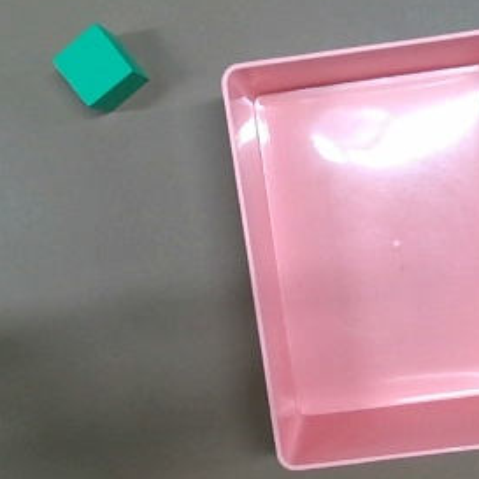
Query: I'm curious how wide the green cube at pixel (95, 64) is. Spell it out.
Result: Two inches.
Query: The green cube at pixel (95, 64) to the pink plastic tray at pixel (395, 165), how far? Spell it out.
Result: Eleven inches.
